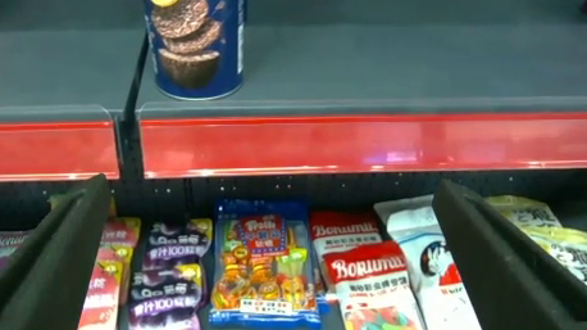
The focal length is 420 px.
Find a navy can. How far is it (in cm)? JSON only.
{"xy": [194, 0], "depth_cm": 24.9}
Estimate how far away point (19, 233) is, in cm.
73.4
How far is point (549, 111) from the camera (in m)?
0.294
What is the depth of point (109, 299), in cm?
61.3
